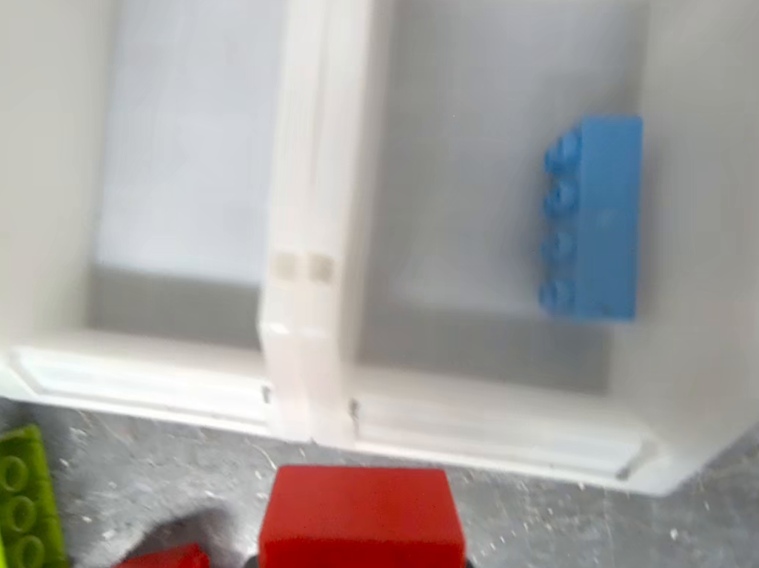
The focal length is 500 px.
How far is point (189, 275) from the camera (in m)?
0.21
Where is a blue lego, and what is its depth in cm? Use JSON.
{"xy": [593, 159], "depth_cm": 16.5}
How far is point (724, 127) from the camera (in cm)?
13.7
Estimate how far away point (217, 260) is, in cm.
21.0
